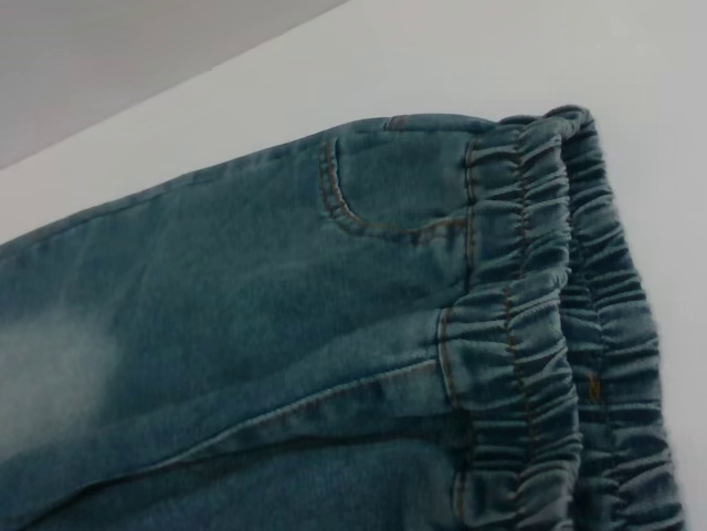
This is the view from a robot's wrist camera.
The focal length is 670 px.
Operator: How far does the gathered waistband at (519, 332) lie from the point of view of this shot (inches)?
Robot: 9.7
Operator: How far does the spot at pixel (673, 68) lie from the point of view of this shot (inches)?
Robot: 11.7
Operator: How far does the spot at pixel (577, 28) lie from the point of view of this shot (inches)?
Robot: 13.2
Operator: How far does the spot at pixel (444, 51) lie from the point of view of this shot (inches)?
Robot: 14.6
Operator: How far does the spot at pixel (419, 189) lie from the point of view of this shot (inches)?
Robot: 12.4
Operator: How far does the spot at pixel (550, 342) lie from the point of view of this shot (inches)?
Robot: 9.5
